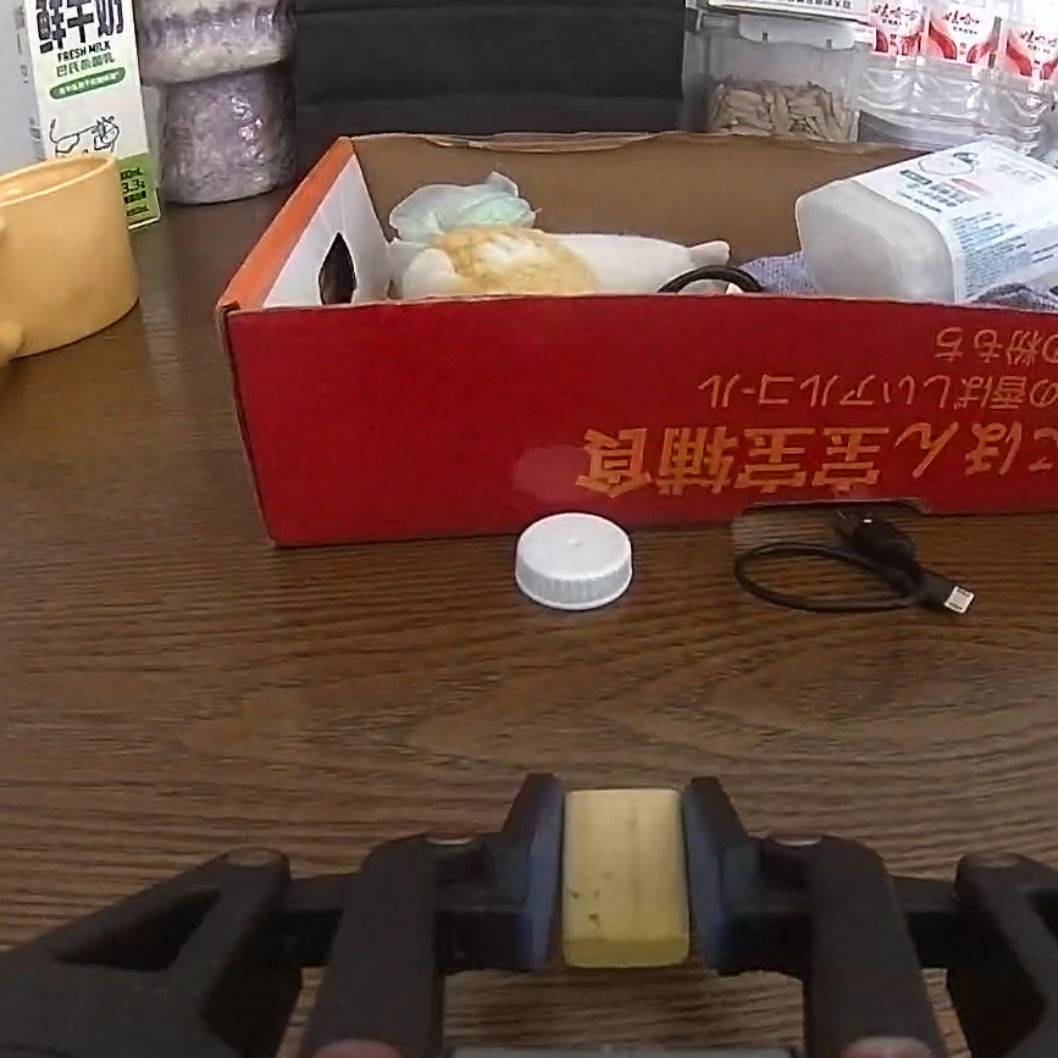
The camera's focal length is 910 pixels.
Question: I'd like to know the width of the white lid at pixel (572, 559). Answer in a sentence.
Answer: The span of the white lid at pixel (572, 559) from edge to edge is 29 mm.

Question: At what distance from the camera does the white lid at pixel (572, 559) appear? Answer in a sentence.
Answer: From the look of it, the white lid at pixel (572, 559) is 228 mm from the camera.

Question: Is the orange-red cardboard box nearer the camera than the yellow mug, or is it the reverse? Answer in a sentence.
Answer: Depth-wise, of the orange-red cardboard box and the yellow mug, the nearer is the orange-red cardboard box.

